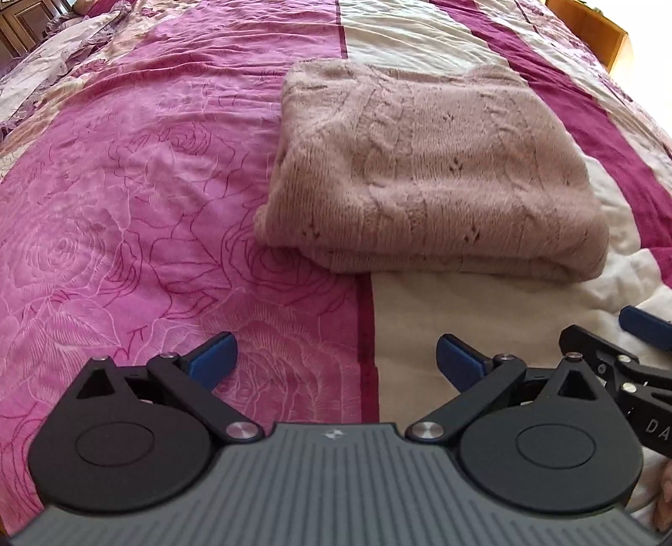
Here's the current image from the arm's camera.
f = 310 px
[request] In three-dimensional space, how far apart are the surface at (371,169) and the surface at (353,328)? Answer in a sentence.
[reply] The real-world distance between the surface at (371,169) and the surface at (353,328) is approximately 88 millimetres.
[request] In three-dimensional space, how far apart are the surface at (95,305) and the surface at (253,466)? Answer in a sentence.
[reply] The real-world distance between the surface at (95,305) and the surface at (253,466) is approximately 162 millimetres.
[request] In three-dimensional space, how far apart are the surface at (431,206) and the surface at (342,428)? Answer in a sentence.
[reply] The real-world distance between the surface at (431,206) and the surface at (342,428) is approximately 120 millimetres.
[request] What's the camera's distance to the surface at (371,169)? Answer in a sentence.
[reply] The camera is separated from the surface at (371,169) by 169 millimetres.
[request] The surface at (253,466) is how far from the camera? Answer in a sentence.
[reply] The surface at (253,466) appears at a camera distance of 49 millimetres.
[request] Is the surface at (431,206) more distant from the camera than 97 millimetres?
[reply] Yes
[request] I need to know which of the surface at (342,428) and the surface at (353,328) is farther from the camera. Answer in a sentence.
[reply] Comparing the surface at (353,328) and the surface at (342,428), the more distant object is the surface at (353,328).
